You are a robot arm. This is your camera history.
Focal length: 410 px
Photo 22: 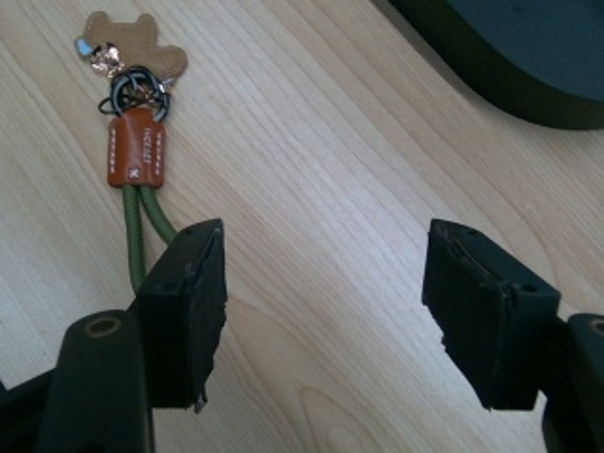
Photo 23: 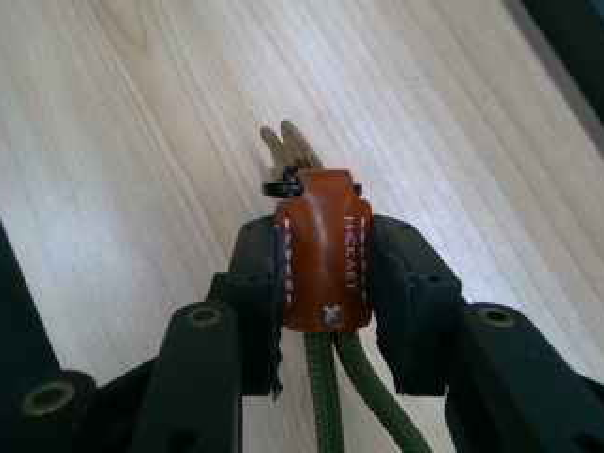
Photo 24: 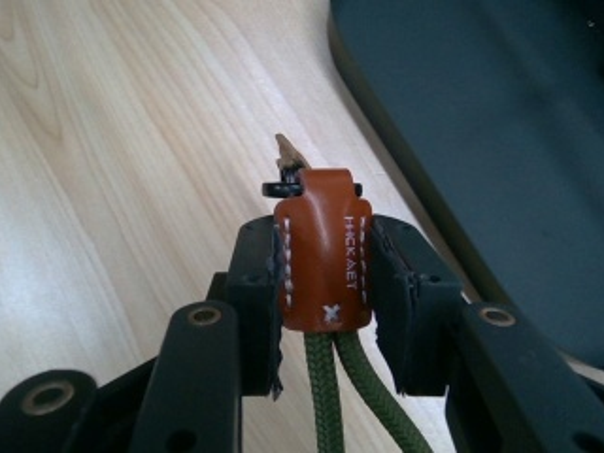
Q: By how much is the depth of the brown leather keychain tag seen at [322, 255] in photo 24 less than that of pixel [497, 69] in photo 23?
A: 3.8 in
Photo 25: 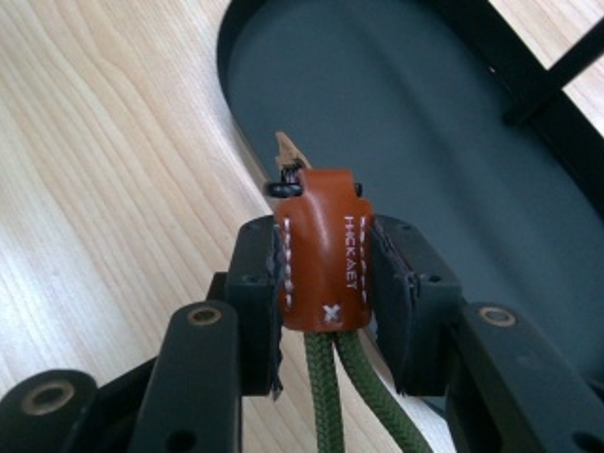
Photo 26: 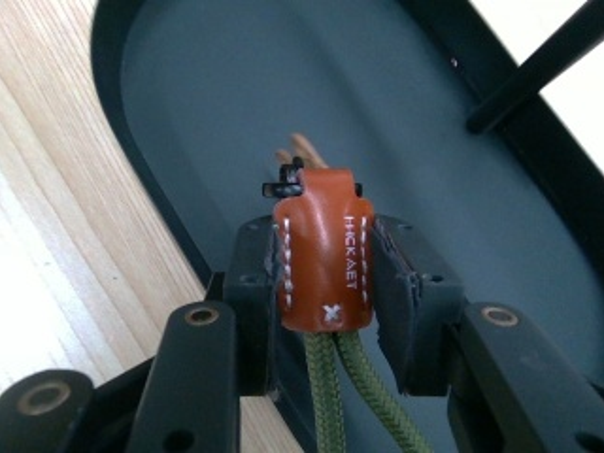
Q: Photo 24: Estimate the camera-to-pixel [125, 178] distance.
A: 9.4 in
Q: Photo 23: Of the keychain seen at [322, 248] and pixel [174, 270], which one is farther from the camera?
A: Pixel [174, 270]
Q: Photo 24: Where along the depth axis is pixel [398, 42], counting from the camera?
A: 10.1 in
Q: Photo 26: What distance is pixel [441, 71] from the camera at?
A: 7.8 in
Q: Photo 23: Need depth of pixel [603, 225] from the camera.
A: 7.0 in
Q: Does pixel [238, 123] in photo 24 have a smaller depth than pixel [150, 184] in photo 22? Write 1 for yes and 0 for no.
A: 0
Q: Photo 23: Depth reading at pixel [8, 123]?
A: 7.8 in
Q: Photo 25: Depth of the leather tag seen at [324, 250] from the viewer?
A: 3.7 in
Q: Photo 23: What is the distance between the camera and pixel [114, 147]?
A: 7.6 in
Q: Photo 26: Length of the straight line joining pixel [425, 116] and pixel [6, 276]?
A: 8.1 in
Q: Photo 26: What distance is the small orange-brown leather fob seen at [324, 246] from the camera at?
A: 3.7 in
